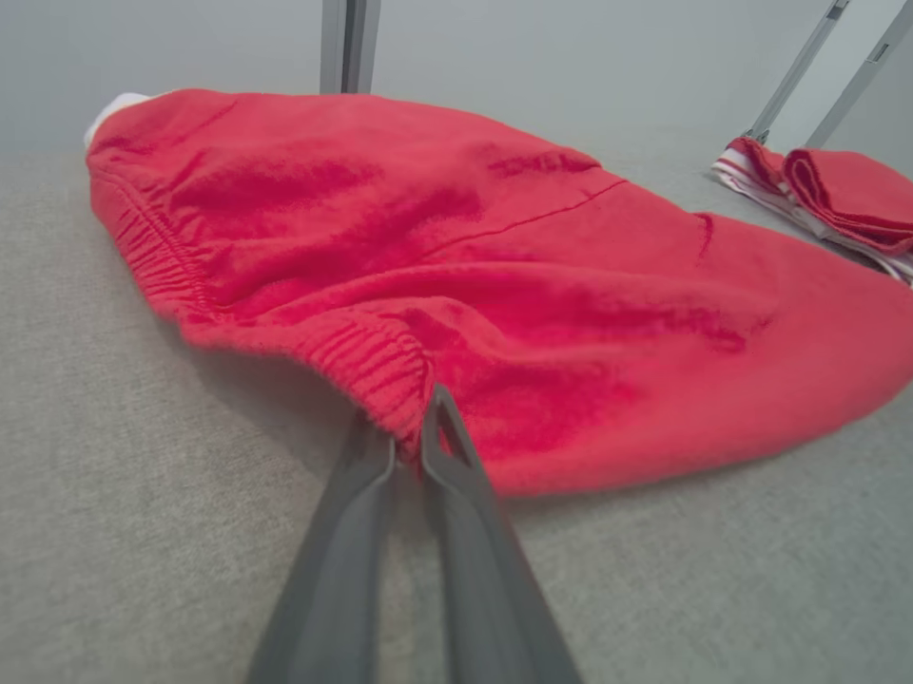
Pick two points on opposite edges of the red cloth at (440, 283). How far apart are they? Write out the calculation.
True span ≈ 28.6 cm
Endpoints: (92, 145), (822, 434)
Apparent span = √((822 − 92)² + (434 − 145)²) = 785 px
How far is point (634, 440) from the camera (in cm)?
13.9
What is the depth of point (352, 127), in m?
0.181
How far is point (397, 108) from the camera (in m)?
0.204
